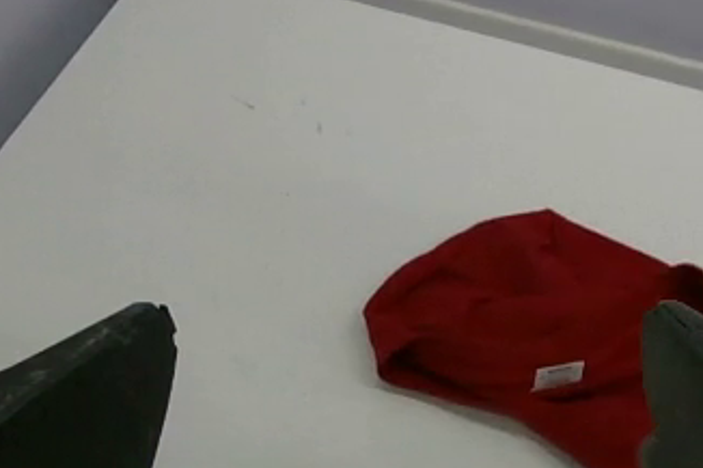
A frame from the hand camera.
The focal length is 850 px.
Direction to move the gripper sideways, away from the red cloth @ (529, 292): left.
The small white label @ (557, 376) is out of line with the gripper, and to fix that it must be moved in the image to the left.
